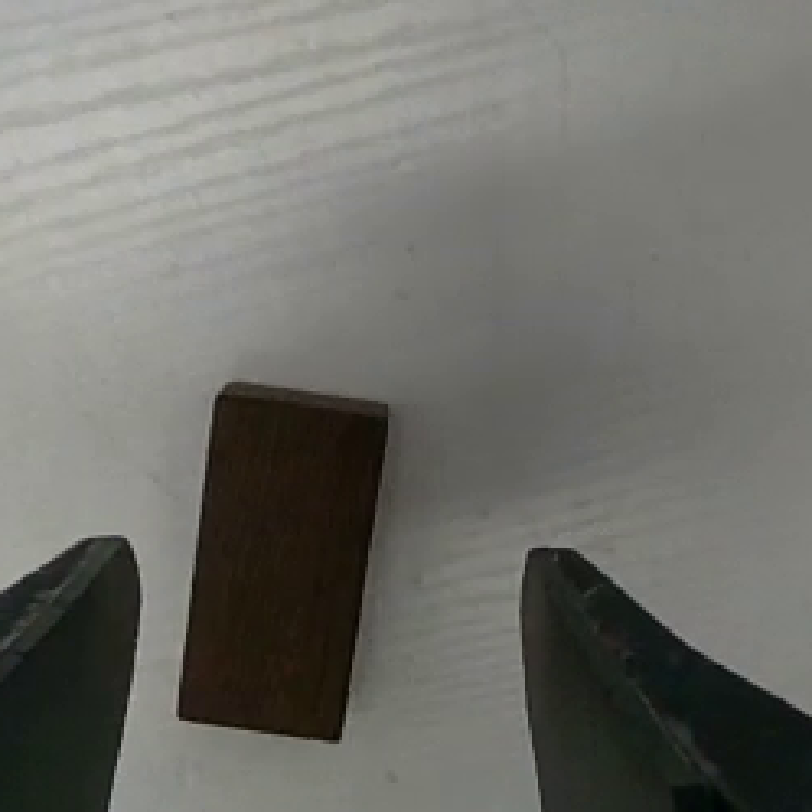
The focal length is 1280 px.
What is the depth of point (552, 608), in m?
0.129
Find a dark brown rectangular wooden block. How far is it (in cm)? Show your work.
Location: (291, 494)
Opposite edges: (255, 727), (304, 395)
Size in the image = √((304 - 255)² + (727 - 395)²) = 336 px
Physical size ≈ 6.0 cm
Depth = focal length · physical size / size in the image = 1280 · 6.0 / 336 = 22.9 cm
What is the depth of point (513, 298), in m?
0.223
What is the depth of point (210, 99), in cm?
21.7
